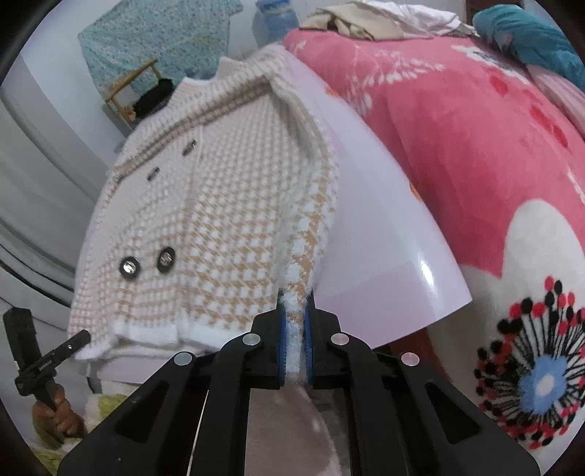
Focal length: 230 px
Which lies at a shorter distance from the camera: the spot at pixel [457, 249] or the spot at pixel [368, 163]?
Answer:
spot at pixel [457, 249]
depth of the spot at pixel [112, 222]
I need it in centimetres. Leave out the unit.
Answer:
27.0
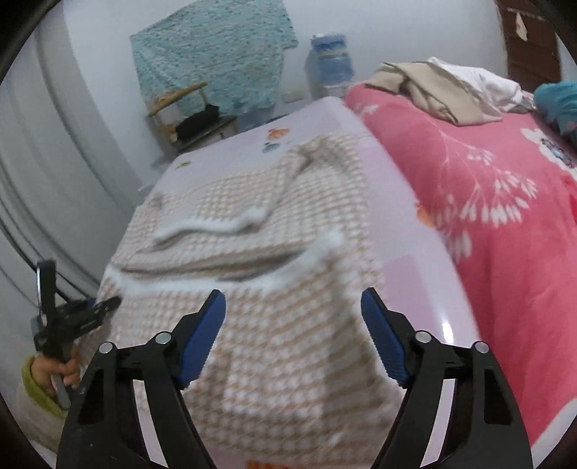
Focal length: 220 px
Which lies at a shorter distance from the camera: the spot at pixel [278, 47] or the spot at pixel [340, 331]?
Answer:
spot at pixel [340, 331]
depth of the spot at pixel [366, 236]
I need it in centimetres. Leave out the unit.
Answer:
18.7
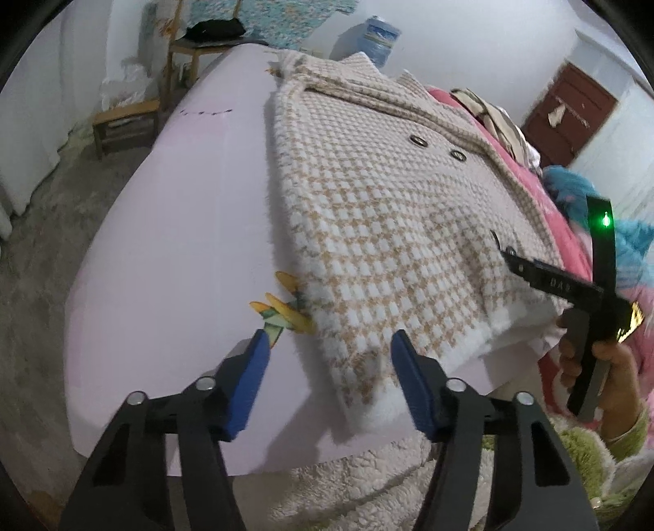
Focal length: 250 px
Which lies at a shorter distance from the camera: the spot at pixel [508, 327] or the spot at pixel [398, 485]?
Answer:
spot at pixel [398, 485]
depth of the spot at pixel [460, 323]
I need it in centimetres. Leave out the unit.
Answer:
14.2
